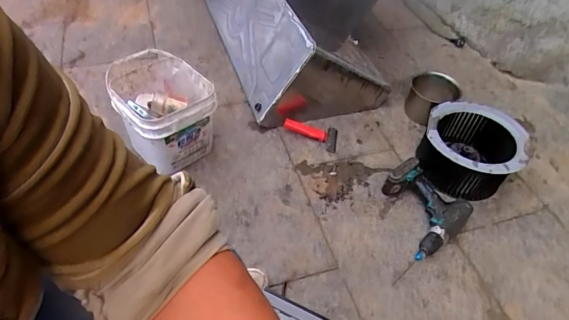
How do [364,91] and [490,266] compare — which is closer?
[490,266]

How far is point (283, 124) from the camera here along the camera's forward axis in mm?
1137

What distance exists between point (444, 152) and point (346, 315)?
467 millimetres

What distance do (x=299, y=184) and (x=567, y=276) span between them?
664 mm

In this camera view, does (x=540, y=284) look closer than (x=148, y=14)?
Yes

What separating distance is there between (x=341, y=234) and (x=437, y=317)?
0.850 feet

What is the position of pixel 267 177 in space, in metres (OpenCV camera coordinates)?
(-0.044, 0.047, 1.044)

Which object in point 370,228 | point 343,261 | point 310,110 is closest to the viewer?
point 343,261

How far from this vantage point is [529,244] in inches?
37.50

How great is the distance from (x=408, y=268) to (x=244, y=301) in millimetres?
718

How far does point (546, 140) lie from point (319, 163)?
74.9 centimetres

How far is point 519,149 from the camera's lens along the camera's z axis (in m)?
0.985

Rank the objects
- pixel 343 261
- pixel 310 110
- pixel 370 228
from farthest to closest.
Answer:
pixel 310 110 > pixel 370 228 > pixel 343 261

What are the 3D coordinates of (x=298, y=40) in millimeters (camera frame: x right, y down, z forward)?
(37, -321, 1061)

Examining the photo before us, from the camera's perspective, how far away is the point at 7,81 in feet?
0.604

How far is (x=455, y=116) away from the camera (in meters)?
1.108

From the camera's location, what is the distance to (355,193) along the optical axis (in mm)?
1020

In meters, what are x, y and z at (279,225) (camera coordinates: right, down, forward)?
(-0.011, 0.151, 0.908)

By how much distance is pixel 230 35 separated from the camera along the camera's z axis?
1.411 metres

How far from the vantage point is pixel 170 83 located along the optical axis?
3.318ft

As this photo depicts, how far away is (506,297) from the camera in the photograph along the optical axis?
899 millimetres
